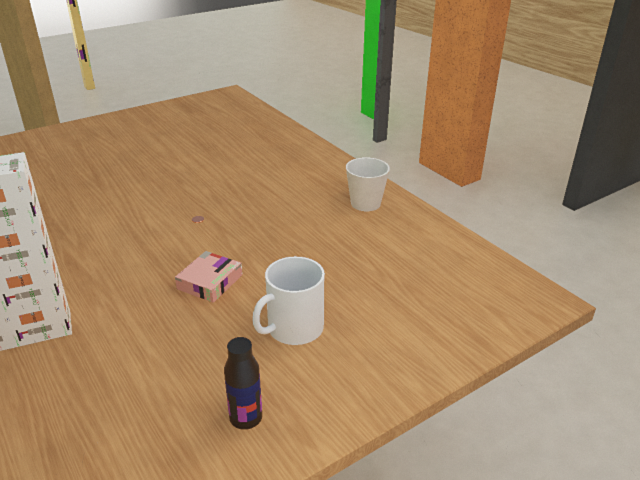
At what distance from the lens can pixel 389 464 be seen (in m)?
1.578

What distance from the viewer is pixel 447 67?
261.3cm

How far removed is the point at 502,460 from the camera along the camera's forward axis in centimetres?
158.9

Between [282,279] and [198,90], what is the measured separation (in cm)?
302.0

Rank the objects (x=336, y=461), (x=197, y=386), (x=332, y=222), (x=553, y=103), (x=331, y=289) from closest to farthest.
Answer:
(x=336, y=461), (x=197, y=386), (x=331, y=289), (x=332, y=222), (x=553, y=103)

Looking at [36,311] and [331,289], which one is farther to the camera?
[331,289]

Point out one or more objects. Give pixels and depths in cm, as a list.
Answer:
- cup [366, 187]: 122.1 cm
- box [209, 276]: 103.5 cm

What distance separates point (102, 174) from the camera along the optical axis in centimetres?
138.8

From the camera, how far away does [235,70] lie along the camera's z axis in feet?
13.298

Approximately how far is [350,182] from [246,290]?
1.086ft

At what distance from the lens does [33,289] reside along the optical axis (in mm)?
892

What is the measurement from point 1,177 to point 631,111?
240.3 centimetres

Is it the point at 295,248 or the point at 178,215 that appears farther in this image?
the point at 178,215

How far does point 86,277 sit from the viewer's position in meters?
1.076

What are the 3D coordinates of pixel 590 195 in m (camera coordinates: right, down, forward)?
(1.140, -0.187, 2.619)

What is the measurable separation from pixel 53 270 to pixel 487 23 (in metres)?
2.003

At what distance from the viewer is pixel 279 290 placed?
888mm

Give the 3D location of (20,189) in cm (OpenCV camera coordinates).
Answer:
(-39.0, -6.6, 80.9)
